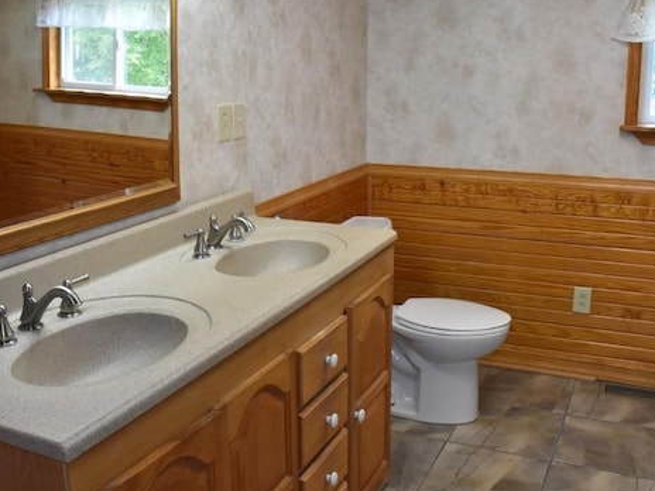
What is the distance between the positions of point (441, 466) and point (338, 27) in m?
1.76

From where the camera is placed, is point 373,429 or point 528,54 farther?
point 528,54

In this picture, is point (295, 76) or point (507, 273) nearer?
point (295, 76)

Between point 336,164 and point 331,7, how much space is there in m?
0.64

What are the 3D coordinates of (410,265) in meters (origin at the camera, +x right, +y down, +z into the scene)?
(0.38, 0.09, 3.91)

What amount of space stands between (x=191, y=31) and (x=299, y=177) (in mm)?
895

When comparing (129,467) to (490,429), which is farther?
(490,429)

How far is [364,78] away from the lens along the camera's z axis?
3.81 meters

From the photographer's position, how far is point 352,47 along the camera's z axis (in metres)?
3.63

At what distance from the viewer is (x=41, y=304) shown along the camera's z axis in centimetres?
173

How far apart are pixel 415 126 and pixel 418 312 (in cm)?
95

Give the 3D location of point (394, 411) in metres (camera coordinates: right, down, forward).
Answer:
(0.26, 0.65, 3.37)

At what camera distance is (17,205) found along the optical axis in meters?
1.87

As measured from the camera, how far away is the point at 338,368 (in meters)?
2.26

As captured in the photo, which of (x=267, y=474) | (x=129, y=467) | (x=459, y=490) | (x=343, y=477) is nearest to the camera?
(x=129, y=467)

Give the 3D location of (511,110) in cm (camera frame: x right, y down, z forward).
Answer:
(79, -58, 363)

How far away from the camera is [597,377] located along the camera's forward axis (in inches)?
145

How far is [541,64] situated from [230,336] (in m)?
2.33

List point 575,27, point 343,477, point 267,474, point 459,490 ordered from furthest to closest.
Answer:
1. point 575,27
2. point 459,490
3. point 343,477
4. point 267,474

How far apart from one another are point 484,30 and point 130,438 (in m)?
2.68

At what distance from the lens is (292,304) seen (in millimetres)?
1935

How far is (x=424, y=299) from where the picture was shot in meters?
3.44

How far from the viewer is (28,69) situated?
1893mm
